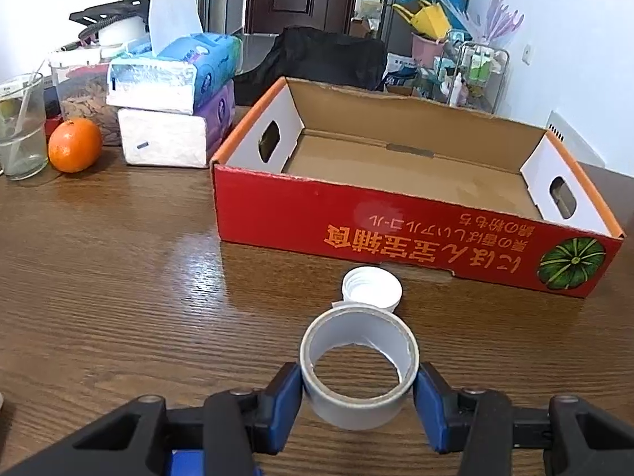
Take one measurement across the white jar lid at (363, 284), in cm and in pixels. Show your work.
Physical size: about 4.2 cm
Endpoints: (343, 279), (401, 294)
Size in pixels = sqrt((401 - 343)^2 + (294 - 279)^2) = 60 px
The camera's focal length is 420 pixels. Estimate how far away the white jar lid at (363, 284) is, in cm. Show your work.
Distance = focal length * physical size / size in pixels = 420 * 4.2 / 60 = 29.4 cm
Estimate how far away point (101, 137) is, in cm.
38.3
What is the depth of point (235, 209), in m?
0.303
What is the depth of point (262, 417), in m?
0.098
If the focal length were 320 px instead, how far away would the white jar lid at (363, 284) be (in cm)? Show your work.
Distance = focal length * physical size / size in pixels = 320 * 4.2 / 60 = 22.4 cm
